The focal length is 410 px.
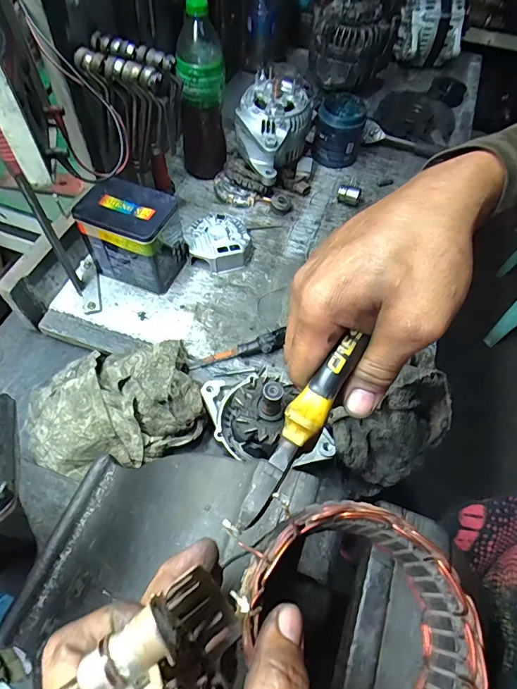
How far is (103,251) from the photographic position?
619mm

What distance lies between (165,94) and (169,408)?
16.00 inches

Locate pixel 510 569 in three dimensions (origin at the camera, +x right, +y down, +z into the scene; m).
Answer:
(0.204, 0.182, 0.333)

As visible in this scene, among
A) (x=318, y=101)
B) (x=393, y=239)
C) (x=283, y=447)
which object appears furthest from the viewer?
(x=318, y=101)

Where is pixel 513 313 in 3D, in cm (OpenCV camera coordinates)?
(100.6, -12.4, 162.2)

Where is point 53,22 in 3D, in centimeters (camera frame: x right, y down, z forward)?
(-23.4, -36.7, 47.1)

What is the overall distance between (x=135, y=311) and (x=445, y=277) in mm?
531

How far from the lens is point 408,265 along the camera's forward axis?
192mm

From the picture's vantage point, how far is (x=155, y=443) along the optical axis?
0.53 meters

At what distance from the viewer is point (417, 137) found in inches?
35.25

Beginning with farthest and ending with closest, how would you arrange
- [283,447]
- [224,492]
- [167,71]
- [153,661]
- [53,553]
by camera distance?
[167,71], [53,553], [224,492], [283,447], [153,661]

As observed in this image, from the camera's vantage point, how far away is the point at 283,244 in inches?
28.85

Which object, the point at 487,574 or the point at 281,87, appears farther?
the point at 281,87

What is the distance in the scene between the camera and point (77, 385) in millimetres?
512

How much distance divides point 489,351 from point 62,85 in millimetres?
1762

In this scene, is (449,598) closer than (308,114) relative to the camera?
Yes

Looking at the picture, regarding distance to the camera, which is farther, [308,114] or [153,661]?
[308,114]

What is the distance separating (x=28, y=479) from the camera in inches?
15.31

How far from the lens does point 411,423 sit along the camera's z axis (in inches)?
19.17

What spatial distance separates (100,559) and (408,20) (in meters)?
1.28

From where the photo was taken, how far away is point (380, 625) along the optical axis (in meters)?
0.24

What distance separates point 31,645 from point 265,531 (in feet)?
0.64

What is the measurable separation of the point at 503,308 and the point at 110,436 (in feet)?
5.34
